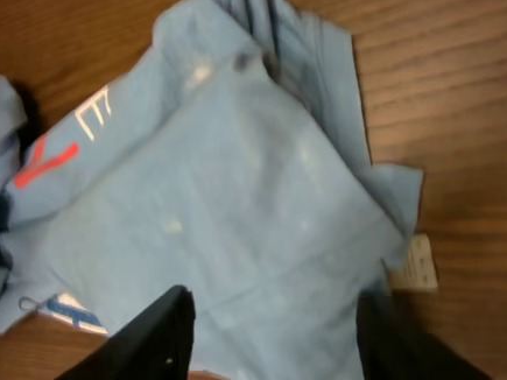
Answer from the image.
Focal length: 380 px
### Which of the light blue T-shirt seen at <253, 182> and the small label seen at <415, 266> is closer to the fingertips?
light blue T-shirt

